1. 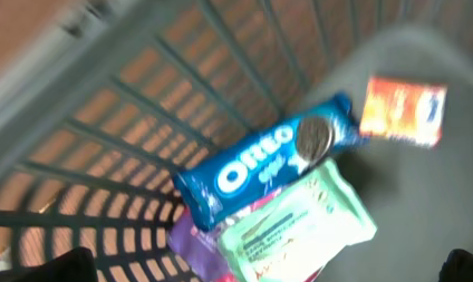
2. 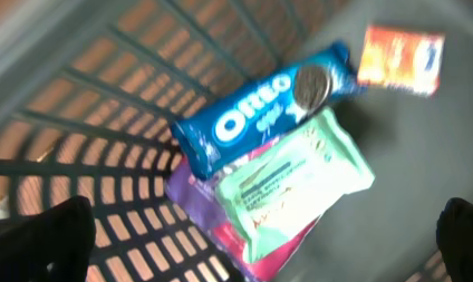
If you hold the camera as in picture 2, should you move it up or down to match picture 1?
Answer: up
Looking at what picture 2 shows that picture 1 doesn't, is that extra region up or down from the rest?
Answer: down
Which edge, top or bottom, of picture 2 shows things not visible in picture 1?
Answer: bottom
